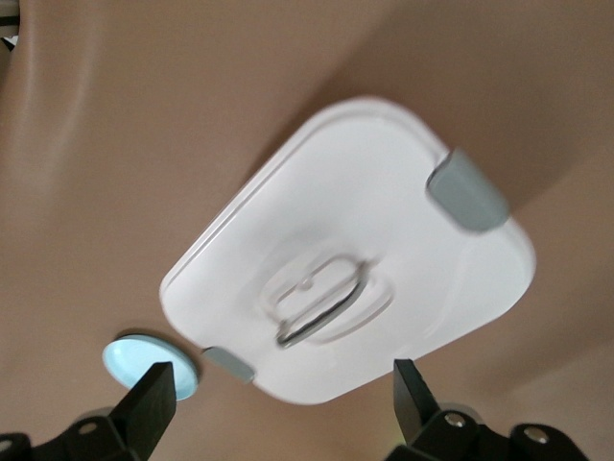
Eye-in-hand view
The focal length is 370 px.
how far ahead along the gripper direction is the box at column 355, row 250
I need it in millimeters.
That'd be 156 millimeters.

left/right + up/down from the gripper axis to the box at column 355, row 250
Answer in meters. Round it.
Move the gripper 0.05 meters to the right and 0.03 meters up.

